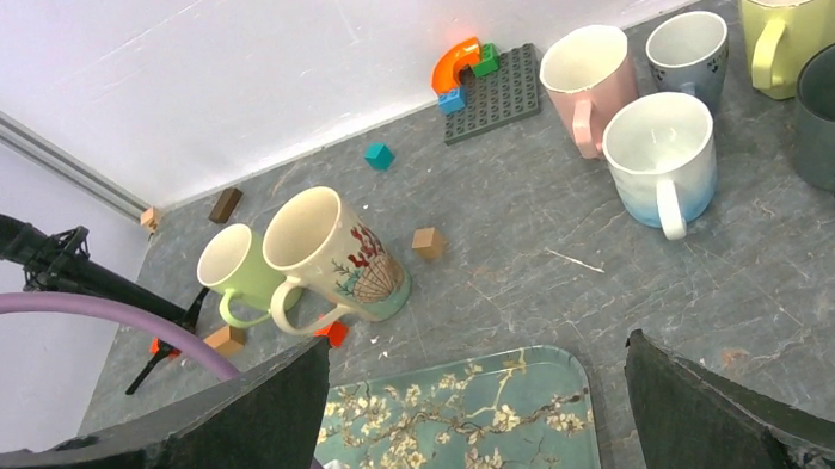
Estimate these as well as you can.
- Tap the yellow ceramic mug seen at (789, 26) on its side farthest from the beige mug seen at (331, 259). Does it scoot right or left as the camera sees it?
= left
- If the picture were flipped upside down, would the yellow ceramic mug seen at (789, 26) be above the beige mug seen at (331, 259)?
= no
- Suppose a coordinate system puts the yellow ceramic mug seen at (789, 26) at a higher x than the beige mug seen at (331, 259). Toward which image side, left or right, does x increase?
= right
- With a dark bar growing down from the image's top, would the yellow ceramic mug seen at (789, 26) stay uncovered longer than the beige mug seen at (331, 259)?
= no
